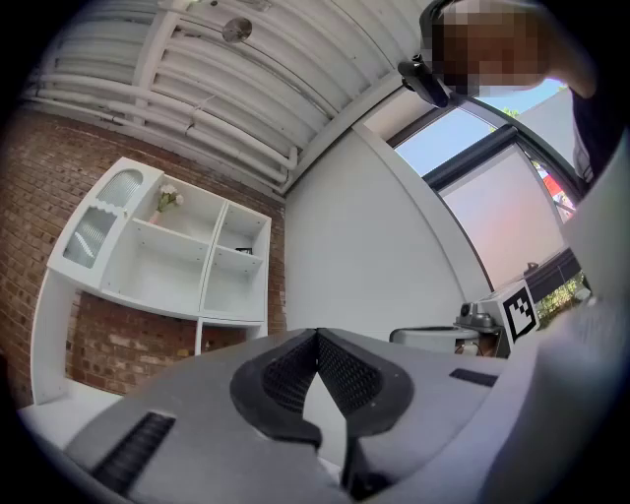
What depth does the camera see point 221,322 at?
(a) 0.9 feet (b) 3.4 feet (c) 1.8 feet
(c) 1.8 feet
From the viewpoint of this shot, is point 303,126 under 10 feet away?
(a) No (b) Yes
(b) Yes
What's the depth of point 271,208 in this frame?
(a) 1.1 feet (b) 5.0 feet (c) 10.7 feet (d) 2.4 feet
(b) 5.0 feet
Using depth, how far is point 305,115 from point 303,126? Use feet.
0.4 feet
Measure point 221,322 to point 251,119, straight line.
(a) 12.5 feet (b) 5.7 feet
(b) 5.7 feet
Checking: how far is point 291,218 from point 271,208?
(a) 0.6 feet (b) 1.3 feet (c) 0.9 feet
(c) 0.9 feet
